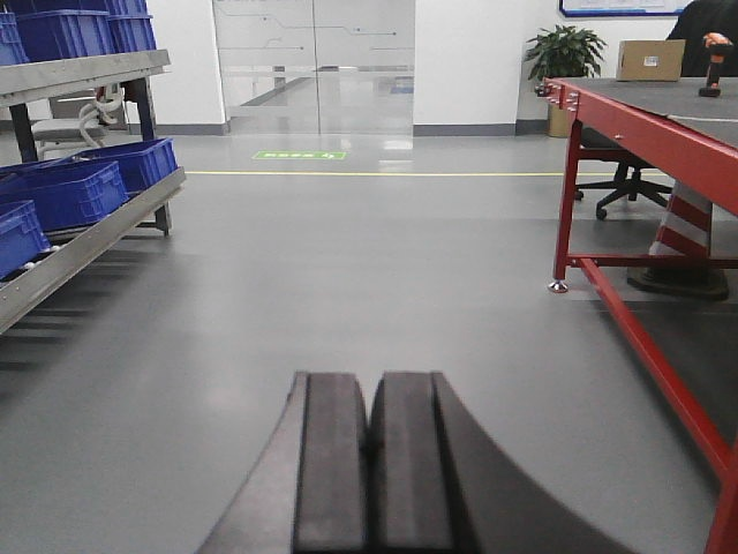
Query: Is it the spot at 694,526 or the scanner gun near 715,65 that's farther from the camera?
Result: the scanner gun near 715,65
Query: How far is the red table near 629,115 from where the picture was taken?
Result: about 1.61 metres
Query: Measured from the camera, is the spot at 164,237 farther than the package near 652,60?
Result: yep
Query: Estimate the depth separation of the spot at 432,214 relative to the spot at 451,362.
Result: about 1.41 metres
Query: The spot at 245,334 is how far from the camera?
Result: about 2.01 metres
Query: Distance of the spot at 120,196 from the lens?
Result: about 2.27 metres
